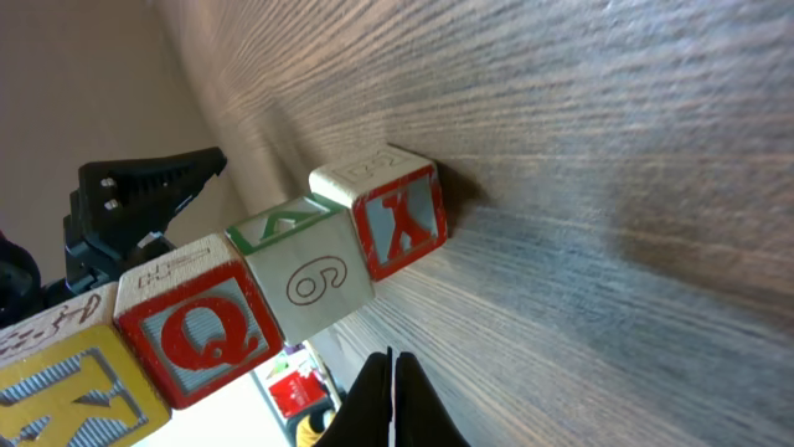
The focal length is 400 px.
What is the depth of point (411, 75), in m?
0.11
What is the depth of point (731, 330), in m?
0.07
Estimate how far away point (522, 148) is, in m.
0.09
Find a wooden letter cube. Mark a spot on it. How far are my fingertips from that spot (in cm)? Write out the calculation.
Where the fingertips would meet: pixel (392, 370), depth ≈ 9.5 cm
Wooden letter cube: pixel (194, 320), depth ≈ 9.3 cm
Ahead = object depth - fingertip depth = 9.3 - 9.5 = -0.2 cm
Right of the fingertips ≈ -4.6 cm
Down from the fingertips ≈ -1.2 cm
Straight-line distance = sqrt(ahead^2 + right^2 + down^2) = sqrt((-0.2)^2 + (-4.6)^2 + (-1.2)^2) = 4.8 cm
